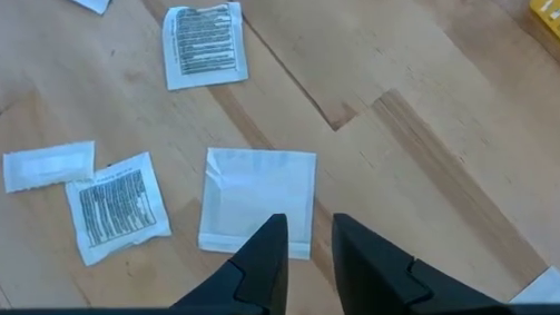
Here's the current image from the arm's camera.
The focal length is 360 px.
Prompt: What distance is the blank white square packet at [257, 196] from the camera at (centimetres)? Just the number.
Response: 20.8

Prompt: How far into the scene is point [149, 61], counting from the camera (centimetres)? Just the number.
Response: 23.0

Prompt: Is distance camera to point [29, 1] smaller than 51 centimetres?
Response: yes

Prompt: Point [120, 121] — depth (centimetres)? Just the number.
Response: 22.5

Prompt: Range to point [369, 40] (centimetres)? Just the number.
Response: 21.8

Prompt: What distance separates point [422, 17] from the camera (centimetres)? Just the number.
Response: 21.7

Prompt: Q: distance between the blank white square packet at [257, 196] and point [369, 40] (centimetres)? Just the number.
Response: 11.3

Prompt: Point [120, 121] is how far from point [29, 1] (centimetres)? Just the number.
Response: 10.9

